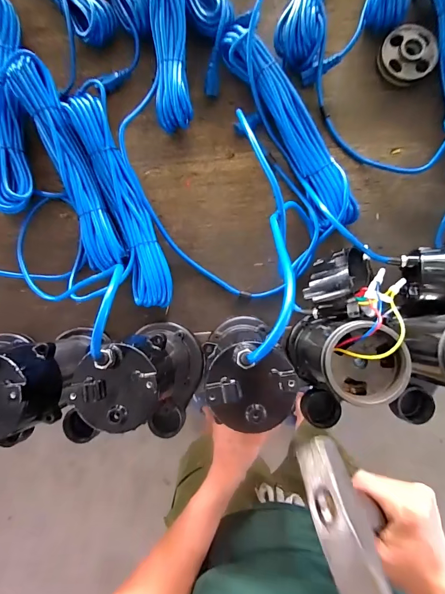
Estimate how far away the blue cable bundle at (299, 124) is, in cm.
51.6
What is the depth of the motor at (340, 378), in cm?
42.6
